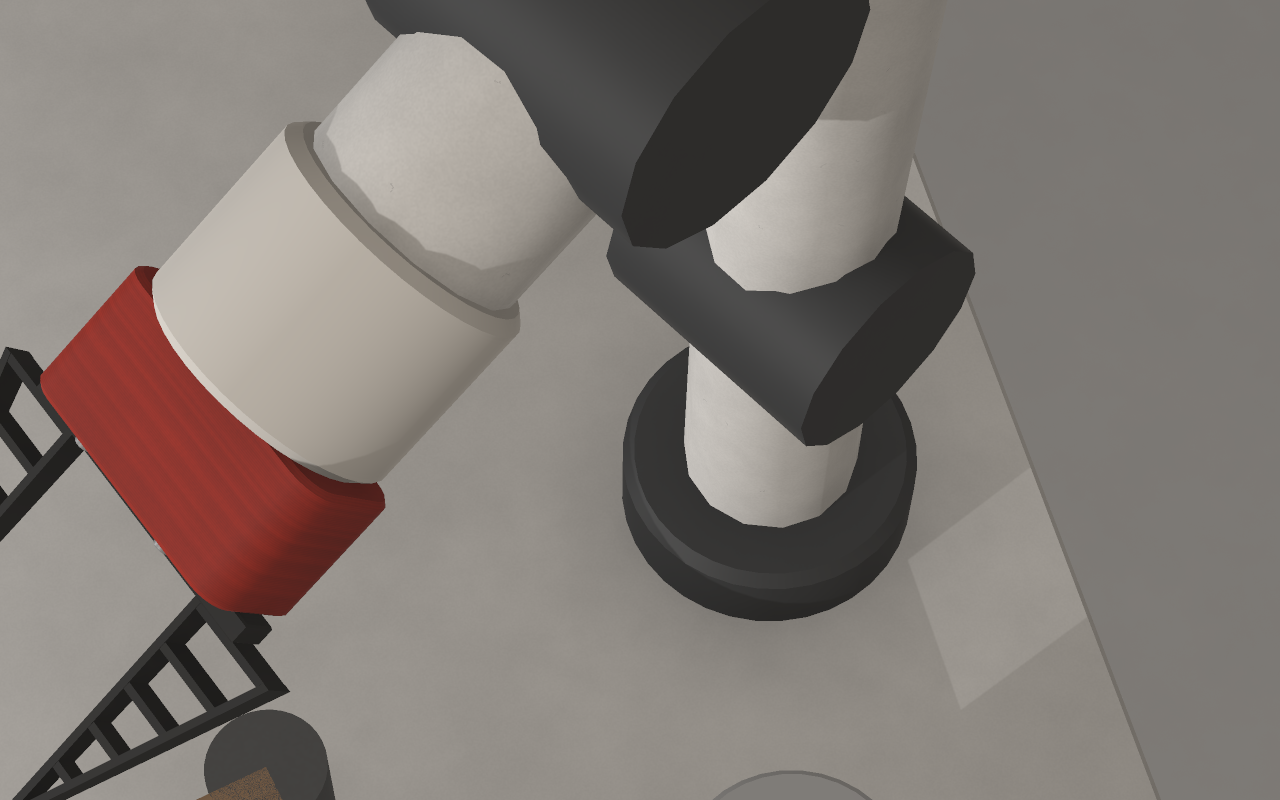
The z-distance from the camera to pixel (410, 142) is 28.1in.
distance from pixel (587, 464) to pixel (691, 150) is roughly 18.2in
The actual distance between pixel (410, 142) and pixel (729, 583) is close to 16.4in.
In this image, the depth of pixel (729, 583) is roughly 43.5in.
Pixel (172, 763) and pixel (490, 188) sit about 17.6in from each other.
